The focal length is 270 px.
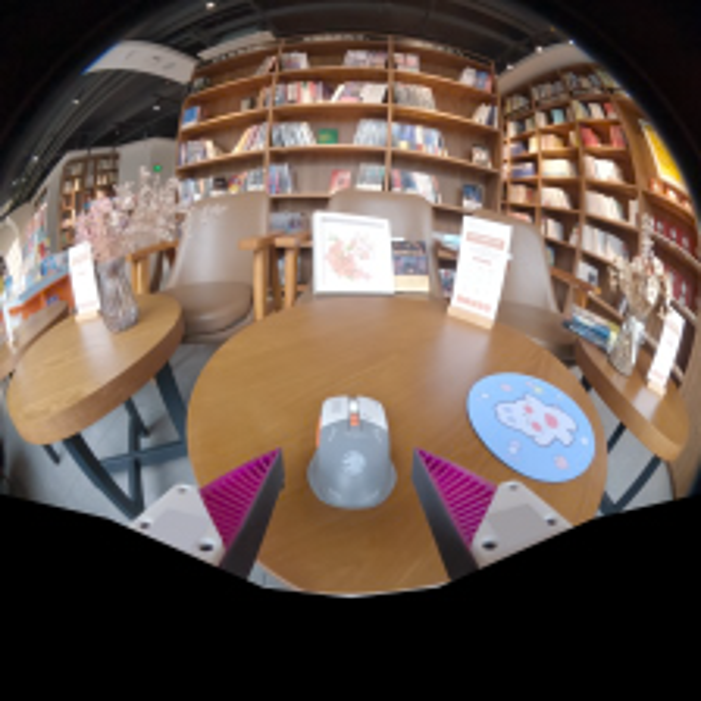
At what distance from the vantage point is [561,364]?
406 millimetres

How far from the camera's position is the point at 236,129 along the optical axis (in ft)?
5.033

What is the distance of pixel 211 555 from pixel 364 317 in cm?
48.5

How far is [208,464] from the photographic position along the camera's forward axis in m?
0.208

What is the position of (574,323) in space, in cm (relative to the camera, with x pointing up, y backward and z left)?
(6.9, -55.0, -60.4)

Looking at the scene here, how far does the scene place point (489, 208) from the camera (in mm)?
1774

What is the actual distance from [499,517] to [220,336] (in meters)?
0.850

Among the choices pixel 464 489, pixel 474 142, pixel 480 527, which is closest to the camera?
pixel 480 527

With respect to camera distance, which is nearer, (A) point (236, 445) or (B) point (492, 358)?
(A) point (236, 445)

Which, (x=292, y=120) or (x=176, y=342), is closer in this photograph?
(x=176, y=342)

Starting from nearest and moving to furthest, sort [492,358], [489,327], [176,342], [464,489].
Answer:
1. [464,489]
2. [492,358]
3. [176,342]
4. [489,327]

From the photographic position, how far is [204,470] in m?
0.202

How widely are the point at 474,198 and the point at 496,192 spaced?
197 millimetres

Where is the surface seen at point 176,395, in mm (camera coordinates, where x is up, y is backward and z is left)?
(-120, -596, 449)

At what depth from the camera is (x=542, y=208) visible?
6.965ft

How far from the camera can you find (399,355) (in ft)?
1.323

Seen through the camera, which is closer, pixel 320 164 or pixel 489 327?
pixel 489 327

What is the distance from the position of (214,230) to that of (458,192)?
183.8cm

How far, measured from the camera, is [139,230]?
33.6 centimetres

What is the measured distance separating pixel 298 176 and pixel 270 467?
88.96 inches

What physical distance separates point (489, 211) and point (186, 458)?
1.578m

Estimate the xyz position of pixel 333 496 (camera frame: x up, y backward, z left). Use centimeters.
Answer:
(-10.8, -18.2, 1.3)

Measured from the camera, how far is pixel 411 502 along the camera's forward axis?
19.4 centimetres
